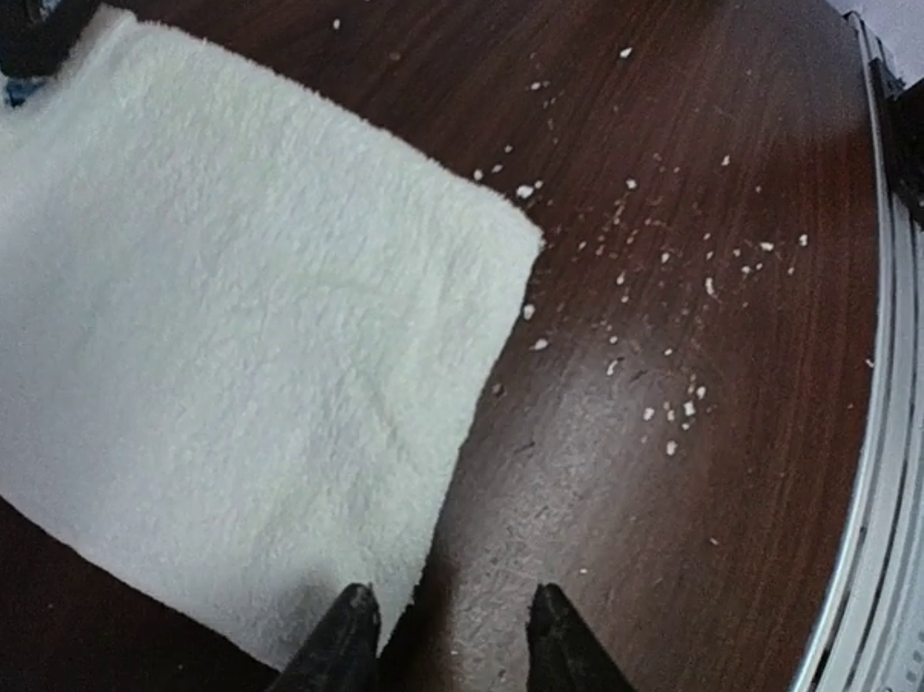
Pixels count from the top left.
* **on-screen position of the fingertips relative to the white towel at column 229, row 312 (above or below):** below
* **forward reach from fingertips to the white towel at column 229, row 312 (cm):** 4.6
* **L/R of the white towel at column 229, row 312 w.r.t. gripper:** left
